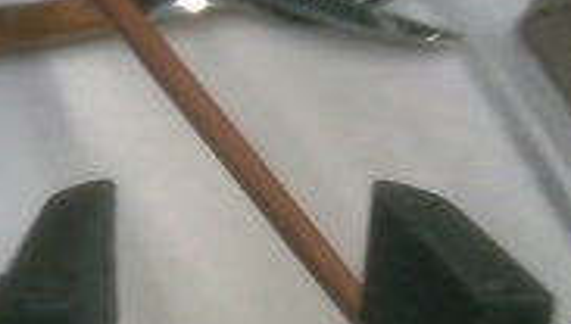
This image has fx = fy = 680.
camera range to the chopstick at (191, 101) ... 14.9 centimetres
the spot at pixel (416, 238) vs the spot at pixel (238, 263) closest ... the spot at pixel (416, 238)
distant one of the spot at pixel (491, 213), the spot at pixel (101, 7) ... the spot at pixel (491, 213)
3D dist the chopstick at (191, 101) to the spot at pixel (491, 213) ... 10.8 centimetres
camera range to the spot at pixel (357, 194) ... 20.9 centimetres
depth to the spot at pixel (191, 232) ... 19.5 centimetres
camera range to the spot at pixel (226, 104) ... 21.5 centimetres
